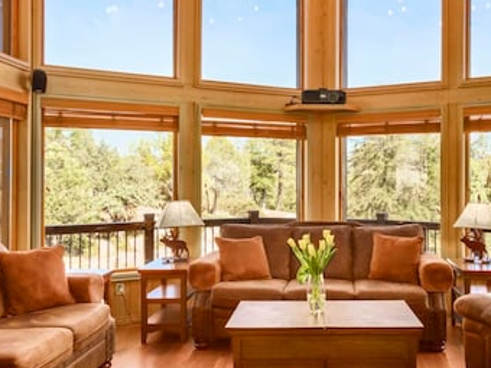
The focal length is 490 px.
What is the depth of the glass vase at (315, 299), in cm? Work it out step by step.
Edge pixels: (314, 275), (317, 319)
Actual span ≈ 28.7 cm
Span in pixels = √((317 − 314)² + (319 − 275)²) = 44 px
Depth = focal length × actual span / span in pixels = 490 × 28.7 / 44 = 319.6 cm
